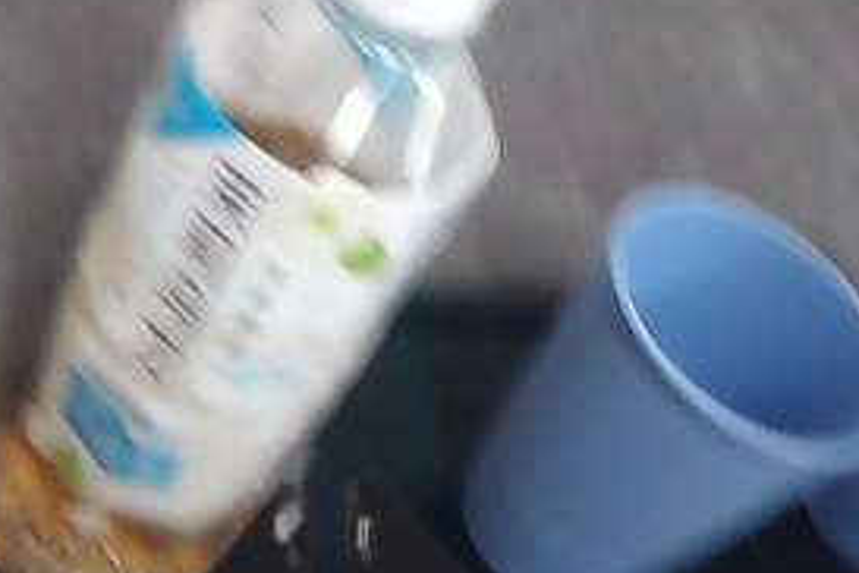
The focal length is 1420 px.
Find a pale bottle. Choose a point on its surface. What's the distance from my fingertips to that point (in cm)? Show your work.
Where the fingertips would meet: pixel (343, 527), depth ≈ 12.3 cm
Pale bottle: pixel (250, 253), depth ≈ 26.4 cm
Forward = object depth - fingertip depth = 26.4 - 12.3 = 14.1 cm
Right of the fingertips ≈ -1.6 cm
Down from the fingertips ≈ -1.7 cm
Straight-line distance = sqrt(forward^2 + right^2 + down^2) = sqrt(14.1^2 + (-1.6)^2 + (-1.7)^2) = 14.3 cm
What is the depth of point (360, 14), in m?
0.249
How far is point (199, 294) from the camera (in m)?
0.274
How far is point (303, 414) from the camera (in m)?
0.309
